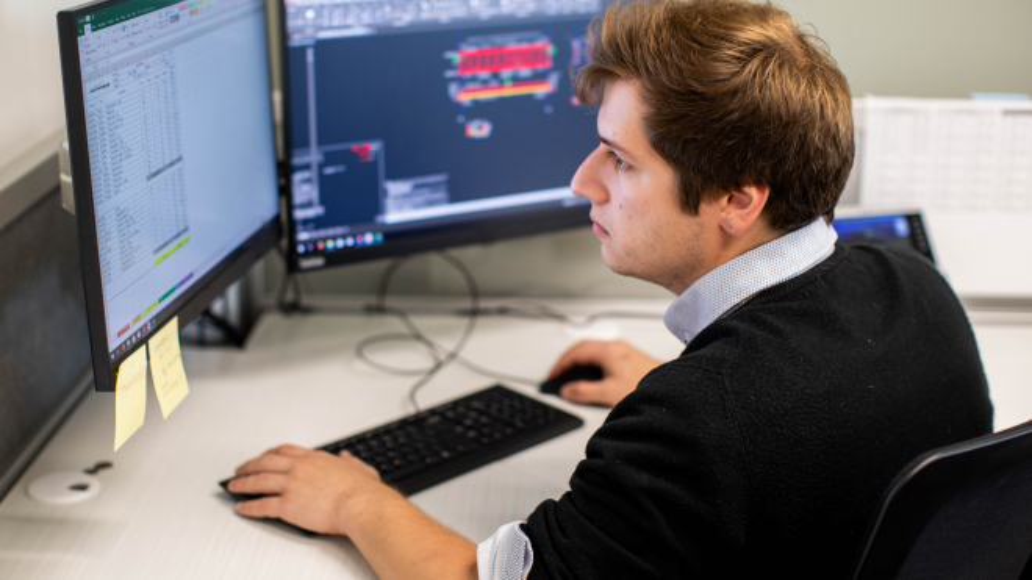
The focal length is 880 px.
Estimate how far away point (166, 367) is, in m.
0.912
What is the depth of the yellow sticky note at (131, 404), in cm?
84.2
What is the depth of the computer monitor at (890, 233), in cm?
139.3
